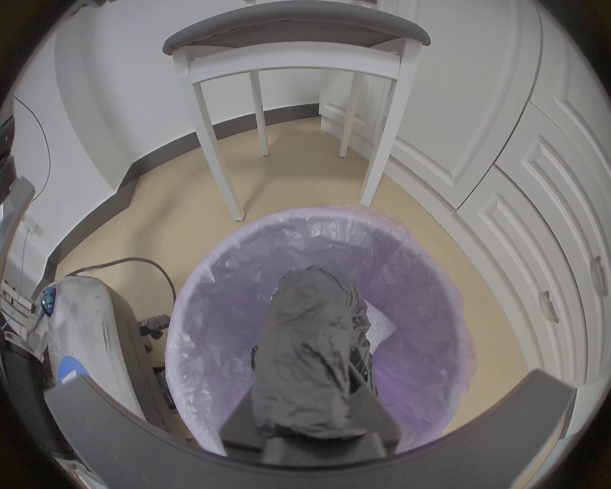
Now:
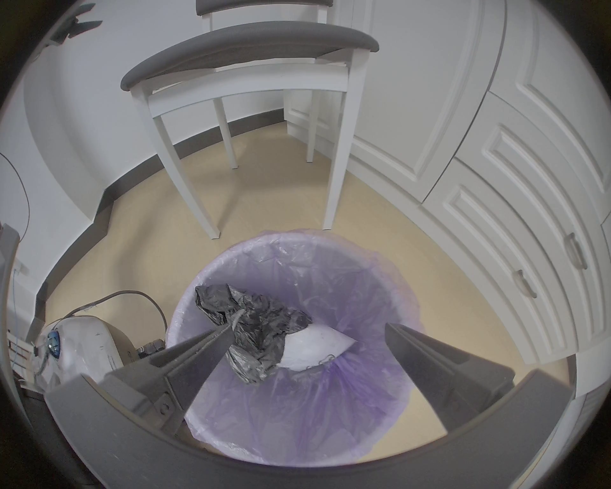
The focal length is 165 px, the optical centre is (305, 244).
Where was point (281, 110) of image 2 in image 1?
[316, 104]
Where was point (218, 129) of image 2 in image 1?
[252, 116]
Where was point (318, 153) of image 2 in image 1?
[351, 150]
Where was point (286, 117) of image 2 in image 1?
[321, 112]
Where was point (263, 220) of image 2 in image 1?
[291, 208]
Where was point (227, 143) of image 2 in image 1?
[261, 129]
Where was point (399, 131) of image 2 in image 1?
[440, 133]
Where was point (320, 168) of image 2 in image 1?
[353, 164]
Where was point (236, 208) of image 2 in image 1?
[264, 193]
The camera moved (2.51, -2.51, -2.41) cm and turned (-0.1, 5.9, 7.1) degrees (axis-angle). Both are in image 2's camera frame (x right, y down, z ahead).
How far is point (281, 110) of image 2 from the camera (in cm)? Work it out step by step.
In image 1: (316, 104)
Lens distortion: too large to triangulate
Depth ≈ 88.3 cm
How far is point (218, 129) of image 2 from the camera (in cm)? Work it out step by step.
In image 1: (252, 116)
Lens distortion: too large to triangulate
Depth ≈ 74.8 cm
